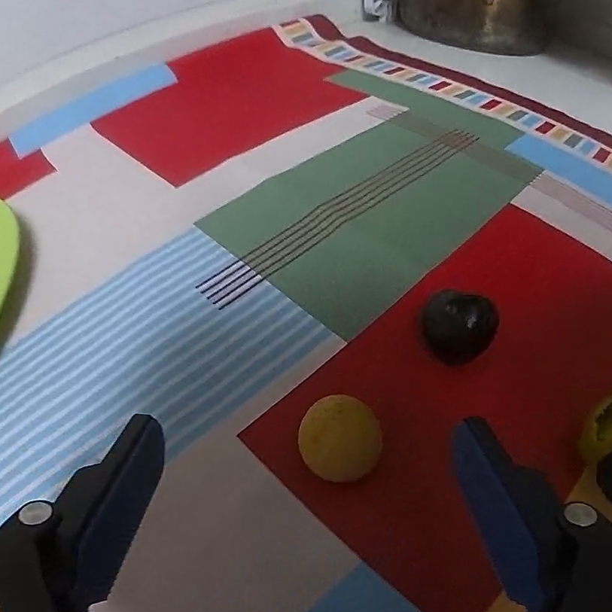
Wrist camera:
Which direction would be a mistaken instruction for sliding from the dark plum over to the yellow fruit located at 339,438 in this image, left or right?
Right
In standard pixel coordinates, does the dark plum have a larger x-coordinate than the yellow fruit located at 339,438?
Yes
